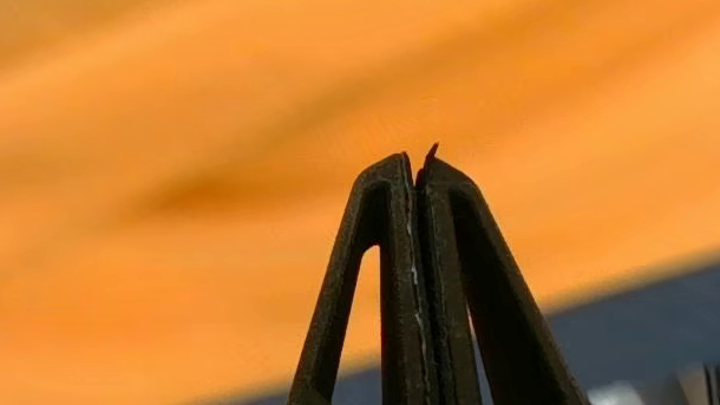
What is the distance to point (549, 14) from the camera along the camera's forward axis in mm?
147

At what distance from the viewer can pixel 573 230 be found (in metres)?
0.17

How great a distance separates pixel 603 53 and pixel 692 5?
0.02 meters

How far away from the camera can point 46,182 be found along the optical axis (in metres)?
0.13

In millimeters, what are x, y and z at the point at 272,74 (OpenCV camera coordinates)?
(-15, -22, 135)

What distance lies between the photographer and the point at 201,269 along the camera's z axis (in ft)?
0.49

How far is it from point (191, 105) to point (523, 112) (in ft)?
0.21

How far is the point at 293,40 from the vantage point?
0.14 metres

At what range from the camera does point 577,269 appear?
0.17 metres

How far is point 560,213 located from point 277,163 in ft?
0.20

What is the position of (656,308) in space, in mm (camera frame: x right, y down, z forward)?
(74, 27, 193)

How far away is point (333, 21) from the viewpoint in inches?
5.33

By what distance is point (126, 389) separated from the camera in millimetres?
153

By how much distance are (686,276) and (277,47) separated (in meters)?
0.12

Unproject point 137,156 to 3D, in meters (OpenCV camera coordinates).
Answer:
(-0.039, -0.008, 0.135)

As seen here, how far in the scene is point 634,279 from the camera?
0.18m

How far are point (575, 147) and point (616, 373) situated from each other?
0.08m

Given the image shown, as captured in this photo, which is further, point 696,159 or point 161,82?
point 696,159

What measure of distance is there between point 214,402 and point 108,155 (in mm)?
60

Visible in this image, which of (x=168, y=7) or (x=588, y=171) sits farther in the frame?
(x=588, y=171)
